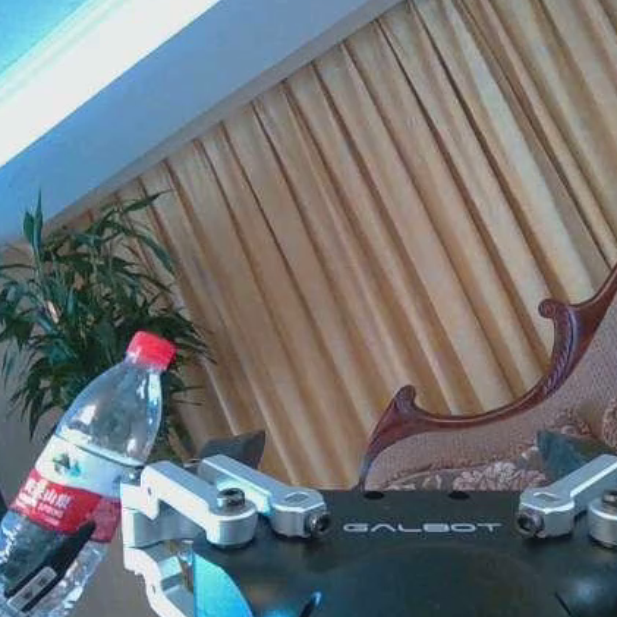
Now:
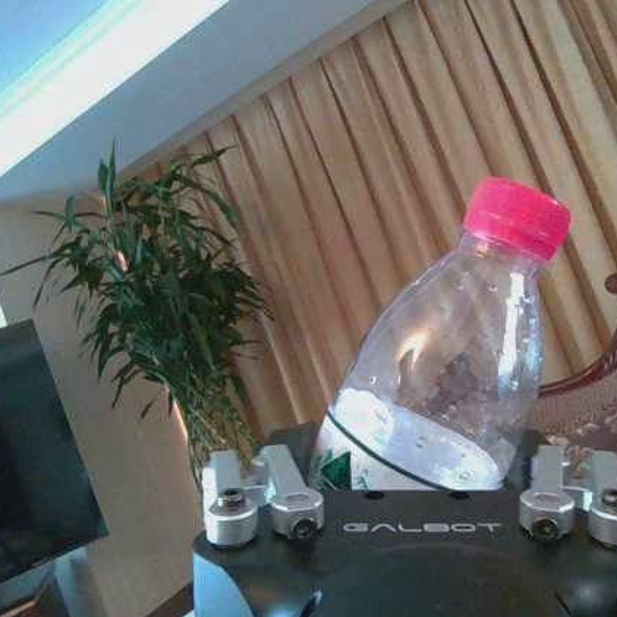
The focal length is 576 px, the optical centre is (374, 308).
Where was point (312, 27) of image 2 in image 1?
[242, 72]
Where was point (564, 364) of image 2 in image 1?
[506, 389]
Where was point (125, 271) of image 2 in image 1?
[56, 323]
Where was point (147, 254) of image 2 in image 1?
[79, 304]
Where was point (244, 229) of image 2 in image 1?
[181, 273]
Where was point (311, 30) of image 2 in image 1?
[240, 75]
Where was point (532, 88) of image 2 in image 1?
[458, 126]
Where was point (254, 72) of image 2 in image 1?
[185, 117]
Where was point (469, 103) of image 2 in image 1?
[399, 141]
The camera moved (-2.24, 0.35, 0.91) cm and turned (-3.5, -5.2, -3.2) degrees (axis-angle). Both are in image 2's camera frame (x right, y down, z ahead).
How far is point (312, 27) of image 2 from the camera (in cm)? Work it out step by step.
In image 1: (242, 72)
Lens distortion: small
Without the rotation = (242, 72) rotated by (3.5, 5.2, 3.2) degrees = (308, 28)
Parallax in x = 308 - 312 = -4 px, too small to triangulate
Estimated depth ≈ 225.9 cm
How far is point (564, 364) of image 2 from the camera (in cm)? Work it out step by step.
In image 1: (506, 389)
Lens distortion: small
Without the rotation = (506, 389) rotated by (3.5, 5.2, 3.2) degrees = (557, 364)
Parallax in x = 557 - 564 = -7 px, too small to triangulate
Estimated depth ≈ 231.7 cm
